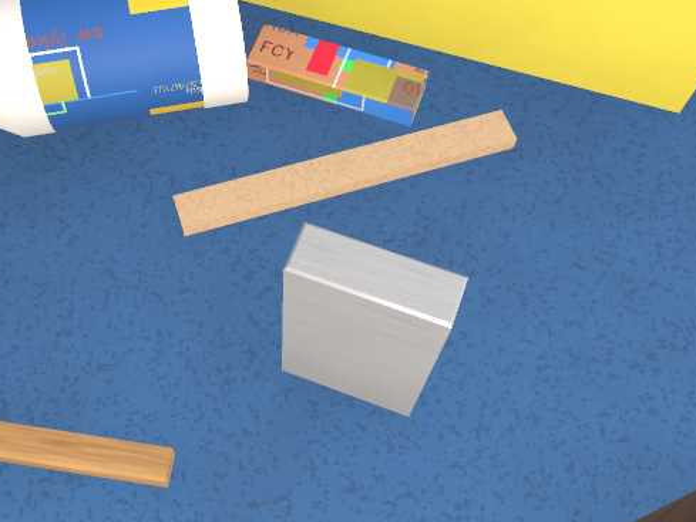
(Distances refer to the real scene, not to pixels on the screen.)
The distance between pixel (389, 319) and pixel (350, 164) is 10.1 cm.
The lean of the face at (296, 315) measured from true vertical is 0 degrees.
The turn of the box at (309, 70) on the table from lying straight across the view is 18 degrees.
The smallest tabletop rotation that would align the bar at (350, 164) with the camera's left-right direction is 20 degrees.
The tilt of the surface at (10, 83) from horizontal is 58 degrees.
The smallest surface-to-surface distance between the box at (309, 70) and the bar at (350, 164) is 0.6 cm.
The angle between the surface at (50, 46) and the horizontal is 38 degrees.
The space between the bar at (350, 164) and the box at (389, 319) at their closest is 4.4 cm.
